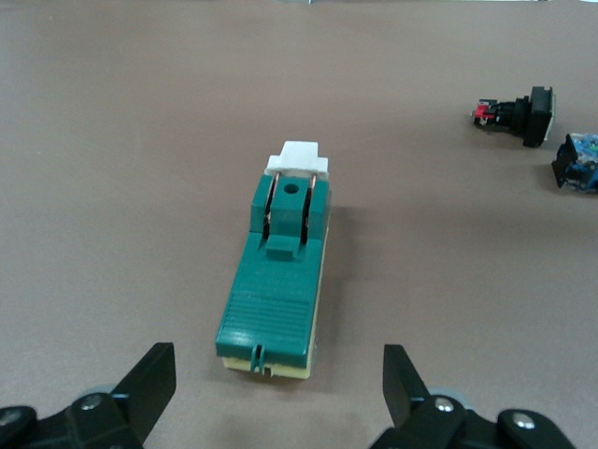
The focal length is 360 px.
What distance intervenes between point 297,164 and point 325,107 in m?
0.17

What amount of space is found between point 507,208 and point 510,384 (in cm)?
13.6

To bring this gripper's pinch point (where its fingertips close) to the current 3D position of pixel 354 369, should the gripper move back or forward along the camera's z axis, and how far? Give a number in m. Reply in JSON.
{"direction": "forward", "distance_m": 0.022}

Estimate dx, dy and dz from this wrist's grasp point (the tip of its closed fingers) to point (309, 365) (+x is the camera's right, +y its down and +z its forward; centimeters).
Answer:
(1.4, 0.6, 1.7)

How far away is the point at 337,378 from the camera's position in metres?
0.18

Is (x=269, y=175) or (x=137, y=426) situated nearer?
(x=137, y=426)

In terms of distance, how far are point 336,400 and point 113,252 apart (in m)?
0.17

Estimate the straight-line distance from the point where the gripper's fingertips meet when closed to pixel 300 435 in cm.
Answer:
3.4

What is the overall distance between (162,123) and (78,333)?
218 millimetres

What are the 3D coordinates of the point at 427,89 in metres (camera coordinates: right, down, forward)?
(0.137, -0.151, 0.392)

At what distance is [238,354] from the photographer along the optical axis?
170 millimetres

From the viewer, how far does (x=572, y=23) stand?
1.715 ft

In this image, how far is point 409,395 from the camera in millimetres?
115

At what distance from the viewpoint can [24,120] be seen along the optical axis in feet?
1.17

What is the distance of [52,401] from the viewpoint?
0.18 meters

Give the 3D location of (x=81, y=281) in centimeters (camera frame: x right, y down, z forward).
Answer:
(-13.8, 3.3, 22.5)

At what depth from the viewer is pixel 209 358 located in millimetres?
191

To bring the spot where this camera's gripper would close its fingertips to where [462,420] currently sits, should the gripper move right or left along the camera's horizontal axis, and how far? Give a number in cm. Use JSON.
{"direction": "right", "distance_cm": 5.5}

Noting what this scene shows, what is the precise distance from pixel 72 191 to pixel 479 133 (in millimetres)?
355

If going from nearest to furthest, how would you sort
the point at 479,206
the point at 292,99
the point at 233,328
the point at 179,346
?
the point at 233,328, the point at 179,346, the point at 479,206, the point at 292,99

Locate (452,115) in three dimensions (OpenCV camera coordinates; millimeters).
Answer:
(149, -112, 356)

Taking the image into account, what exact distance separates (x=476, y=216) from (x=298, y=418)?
18.6 cm

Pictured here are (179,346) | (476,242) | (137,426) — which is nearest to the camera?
(137,426)

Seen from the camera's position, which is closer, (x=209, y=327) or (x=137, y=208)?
(x=209, y=327)

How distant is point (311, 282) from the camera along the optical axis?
0.616ft

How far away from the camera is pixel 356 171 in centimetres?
29.7

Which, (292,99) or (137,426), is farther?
(292,99)
